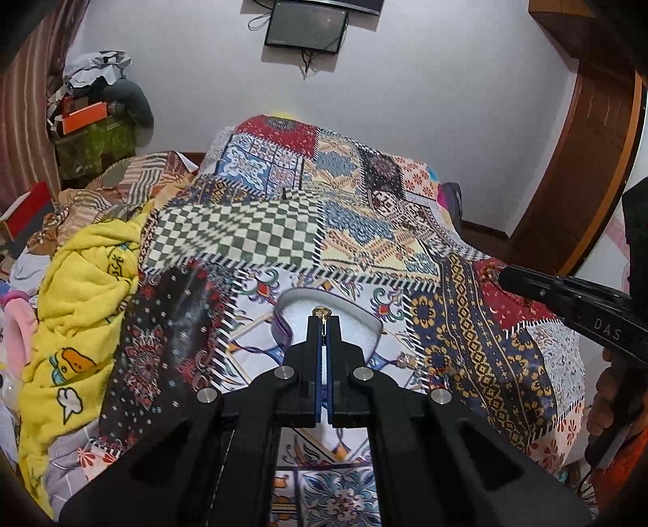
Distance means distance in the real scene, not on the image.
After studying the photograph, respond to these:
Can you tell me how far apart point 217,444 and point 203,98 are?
162.5 centimetres

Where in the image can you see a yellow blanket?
(81,292)

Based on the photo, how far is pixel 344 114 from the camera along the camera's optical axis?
1287 mm

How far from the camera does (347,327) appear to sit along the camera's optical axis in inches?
8.88

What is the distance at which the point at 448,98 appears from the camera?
1.182 meters

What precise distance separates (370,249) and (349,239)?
0.032 metres

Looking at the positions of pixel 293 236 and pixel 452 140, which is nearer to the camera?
pixel 293 236

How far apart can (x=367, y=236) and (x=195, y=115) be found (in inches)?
57.68

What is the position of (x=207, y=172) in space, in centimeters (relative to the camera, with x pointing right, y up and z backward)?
(-27.0, 20.3, -49.8)

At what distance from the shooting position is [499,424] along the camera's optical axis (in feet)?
0.579

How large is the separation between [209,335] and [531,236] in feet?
7.596

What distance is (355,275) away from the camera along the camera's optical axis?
300 millimetres

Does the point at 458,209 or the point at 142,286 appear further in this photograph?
the point at 458,209

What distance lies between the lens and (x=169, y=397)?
0.172 metres

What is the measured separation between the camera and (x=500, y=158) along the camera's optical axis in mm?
1438

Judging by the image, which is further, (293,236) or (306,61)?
(306,61)

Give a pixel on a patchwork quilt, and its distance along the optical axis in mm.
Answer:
(364, 227), 355 mm

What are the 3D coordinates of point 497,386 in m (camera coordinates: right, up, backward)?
(0.209, -0.151, -0.220)

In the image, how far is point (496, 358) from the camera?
0.250 meters
